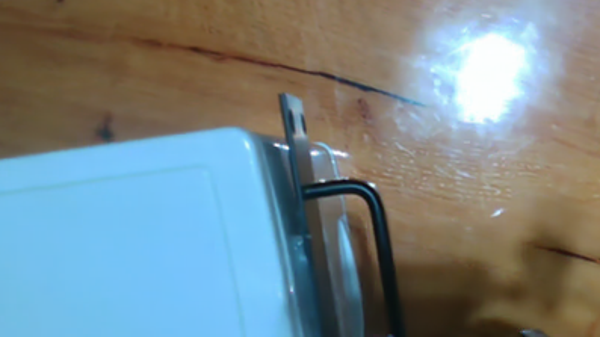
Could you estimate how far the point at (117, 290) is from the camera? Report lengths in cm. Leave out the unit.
22.1
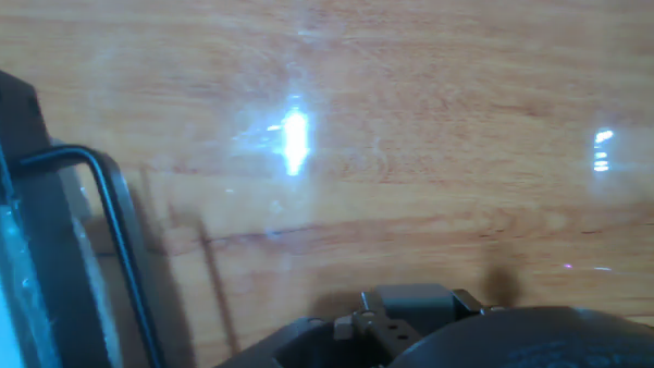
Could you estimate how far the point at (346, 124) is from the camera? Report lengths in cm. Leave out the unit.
34.6
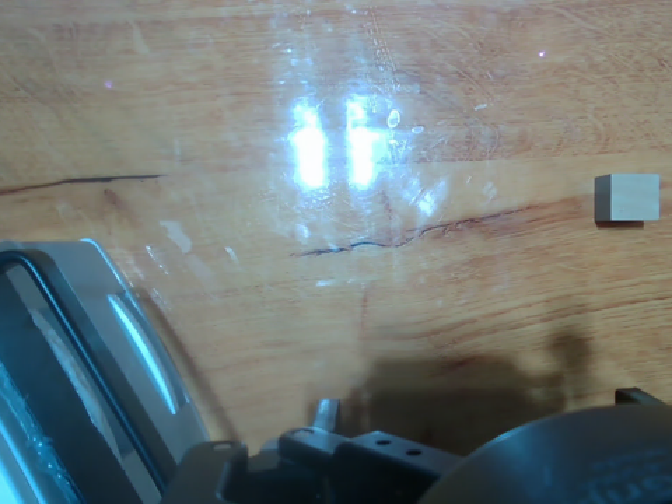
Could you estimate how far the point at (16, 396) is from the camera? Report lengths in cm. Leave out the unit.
25.9
